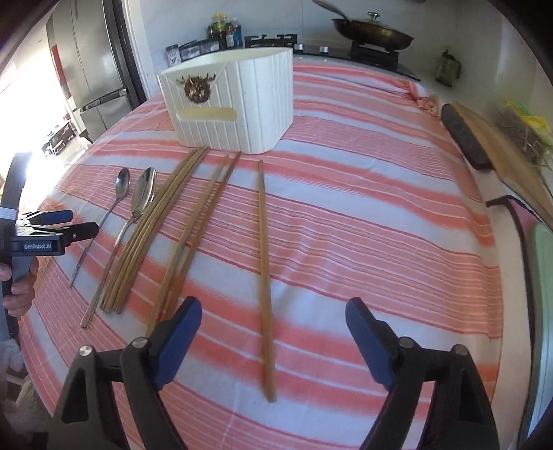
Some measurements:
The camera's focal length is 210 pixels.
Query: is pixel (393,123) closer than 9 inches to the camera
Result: no
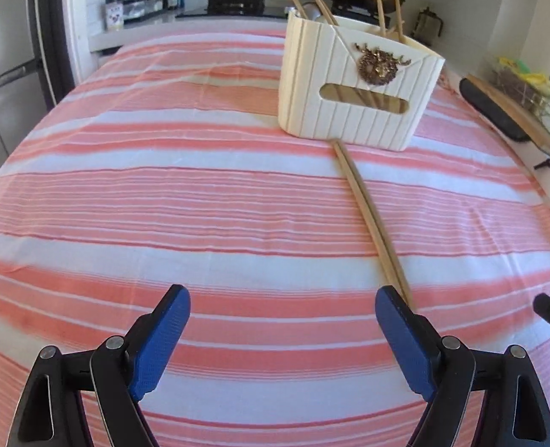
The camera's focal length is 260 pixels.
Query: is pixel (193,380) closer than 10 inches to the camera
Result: yes
